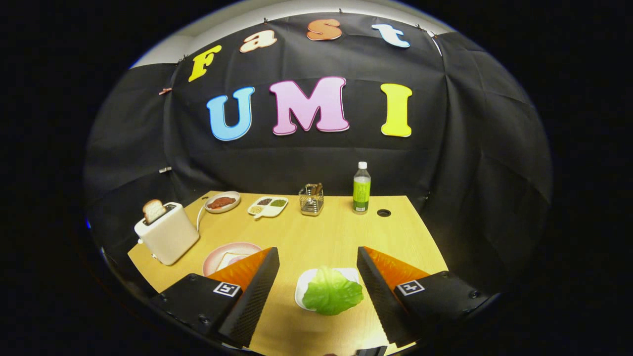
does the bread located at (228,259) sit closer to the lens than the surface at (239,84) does Yes
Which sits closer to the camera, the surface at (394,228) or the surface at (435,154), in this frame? surface at (394,228)
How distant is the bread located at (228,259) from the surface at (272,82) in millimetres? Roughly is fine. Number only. 864
